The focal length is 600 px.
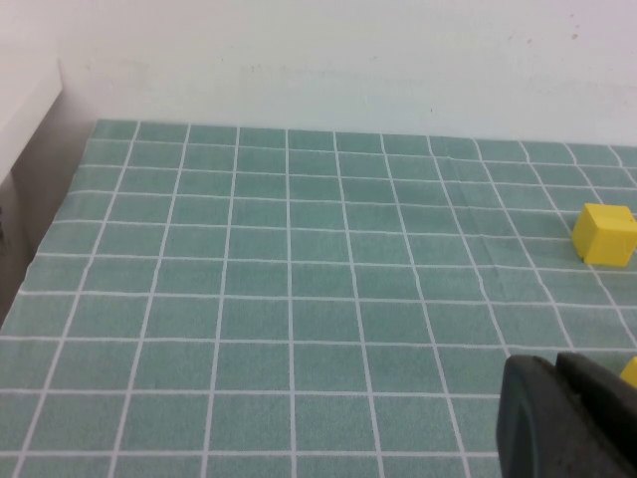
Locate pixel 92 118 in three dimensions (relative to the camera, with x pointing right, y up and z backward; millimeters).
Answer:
(-238, 133, -635)

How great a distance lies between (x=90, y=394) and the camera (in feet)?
1.208

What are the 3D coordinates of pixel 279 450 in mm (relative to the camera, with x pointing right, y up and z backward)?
(-24, -118, -351)

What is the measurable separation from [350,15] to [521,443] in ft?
1.792

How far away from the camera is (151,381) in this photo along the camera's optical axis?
38.0cm

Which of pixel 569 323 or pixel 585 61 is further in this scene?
pixel 585 61

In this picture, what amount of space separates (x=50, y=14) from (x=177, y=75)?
125mm

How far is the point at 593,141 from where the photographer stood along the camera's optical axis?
69.0cm

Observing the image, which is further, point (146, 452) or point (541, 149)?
point (541, 149)

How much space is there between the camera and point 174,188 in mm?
548

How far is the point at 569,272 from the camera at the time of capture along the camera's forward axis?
0.503m

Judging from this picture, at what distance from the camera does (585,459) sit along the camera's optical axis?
78 mm

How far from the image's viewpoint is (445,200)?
1.874 ft

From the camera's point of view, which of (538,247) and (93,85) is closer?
(538,247)

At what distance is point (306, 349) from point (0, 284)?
15.05 inches

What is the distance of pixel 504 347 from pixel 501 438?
12.96 inches

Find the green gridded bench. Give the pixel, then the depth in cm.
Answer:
[299,300], 44.8 cm

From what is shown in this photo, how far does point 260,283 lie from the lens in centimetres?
45.9
